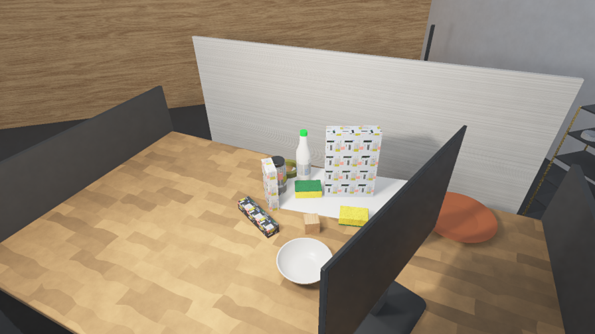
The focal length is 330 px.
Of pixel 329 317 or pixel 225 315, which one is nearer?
pixel 329 317

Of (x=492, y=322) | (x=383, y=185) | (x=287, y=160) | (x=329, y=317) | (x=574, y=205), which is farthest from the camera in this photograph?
(x=287, y=160)

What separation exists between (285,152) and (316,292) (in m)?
1.078

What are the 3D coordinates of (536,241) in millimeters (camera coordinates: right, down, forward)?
(792, 248, 1089)

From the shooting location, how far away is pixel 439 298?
92.6 cm

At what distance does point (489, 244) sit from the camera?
1081mm

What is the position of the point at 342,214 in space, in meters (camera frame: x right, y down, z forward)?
(0.158, 0.167, 1.154)

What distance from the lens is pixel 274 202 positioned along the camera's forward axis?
120.8 centimetres

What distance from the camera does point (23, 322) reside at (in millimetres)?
1258

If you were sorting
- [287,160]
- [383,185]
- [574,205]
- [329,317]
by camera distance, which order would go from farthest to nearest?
1. [287,160]
2. [383,185]
3. [574,205]
4. [329,317]

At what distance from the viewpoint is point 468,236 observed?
109.8cm

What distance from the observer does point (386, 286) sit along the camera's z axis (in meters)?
0.791

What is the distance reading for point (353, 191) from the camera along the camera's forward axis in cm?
126.9

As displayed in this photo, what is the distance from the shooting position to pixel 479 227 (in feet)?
3.728

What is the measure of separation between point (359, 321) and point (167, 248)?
68.0 centimetres

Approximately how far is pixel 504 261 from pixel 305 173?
0.738m

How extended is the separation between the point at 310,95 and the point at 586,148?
6.044ft

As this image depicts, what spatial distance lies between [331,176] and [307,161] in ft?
0.417

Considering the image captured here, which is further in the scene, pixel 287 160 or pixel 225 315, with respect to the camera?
pixel 287 160

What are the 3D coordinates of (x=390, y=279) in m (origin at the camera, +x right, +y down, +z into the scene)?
(0.224, 0.272, 0.793)

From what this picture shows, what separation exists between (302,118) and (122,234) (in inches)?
39.40

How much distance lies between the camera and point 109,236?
1.138 meters
